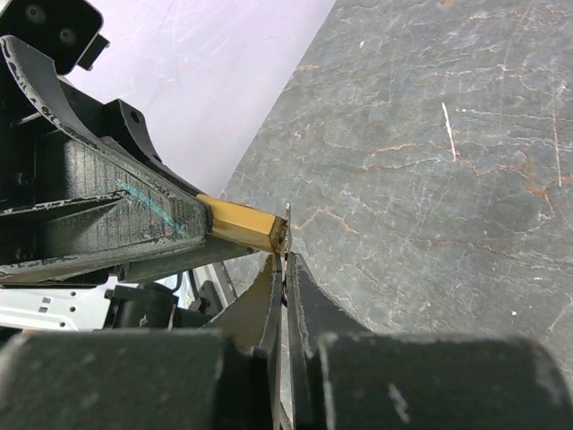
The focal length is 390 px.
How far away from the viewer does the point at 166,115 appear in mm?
682

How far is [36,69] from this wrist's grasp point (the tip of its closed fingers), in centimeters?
13.1

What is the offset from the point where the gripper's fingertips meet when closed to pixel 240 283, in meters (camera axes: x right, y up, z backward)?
(-0.065, -0.079, -0.395)

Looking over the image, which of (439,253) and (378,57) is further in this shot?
(378,57)

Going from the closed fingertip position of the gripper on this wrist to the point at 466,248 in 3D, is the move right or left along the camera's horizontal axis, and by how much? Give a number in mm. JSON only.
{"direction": "right", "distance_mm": 139}

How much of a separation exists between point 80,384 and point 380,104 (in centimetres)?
45.3

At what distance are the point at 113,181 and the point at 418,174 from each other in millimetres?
289

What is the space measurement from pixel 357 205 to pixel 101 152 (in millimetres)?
304

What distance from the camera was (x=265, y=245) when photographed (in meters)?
0.142

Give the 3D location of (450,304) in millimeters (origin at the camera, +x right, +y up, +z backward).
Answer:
(125, -68, -291)

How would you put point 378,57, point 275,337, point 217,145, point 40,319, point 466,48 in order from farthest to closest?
point 217,145
point 378,57
point 40,319
point 466,48
point 275,337

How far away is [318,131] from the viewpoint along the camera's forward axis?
52.7 cm

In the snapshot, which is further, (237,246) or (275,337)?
(237,246)

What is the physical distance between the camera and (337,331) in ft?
0.251

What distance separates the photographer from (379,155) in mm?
414

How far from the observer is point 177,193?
5.38 inches

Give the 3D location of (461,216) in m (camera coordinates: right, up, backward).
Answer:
(0.142, -0.001, -0.311)

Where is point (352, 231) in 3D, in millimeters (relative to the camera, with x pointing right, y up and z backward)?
(69, -17, -405)

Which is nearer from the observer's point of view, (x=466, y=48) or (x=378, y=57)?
(x=466, y=48)

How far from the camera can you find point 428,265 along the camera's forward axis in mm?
319

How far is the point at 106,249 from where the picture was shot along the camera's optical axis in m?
0.138

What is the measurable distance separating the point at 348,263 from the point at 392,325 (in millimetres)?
84

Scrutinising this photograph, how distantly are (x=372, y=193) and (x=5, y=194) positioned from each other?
32.3 cm

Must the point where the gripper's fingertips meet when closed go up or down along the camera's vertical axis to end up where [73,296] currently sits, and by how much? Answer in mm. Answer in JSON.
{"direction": "down", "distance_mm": 75}

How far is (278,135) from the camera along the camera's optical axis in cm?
61.3

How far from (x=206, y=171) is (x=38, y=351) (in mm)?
742

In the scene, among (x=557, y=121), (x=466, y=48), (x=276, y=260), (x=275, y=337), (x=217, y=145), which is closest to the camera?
(x=275, y=337)
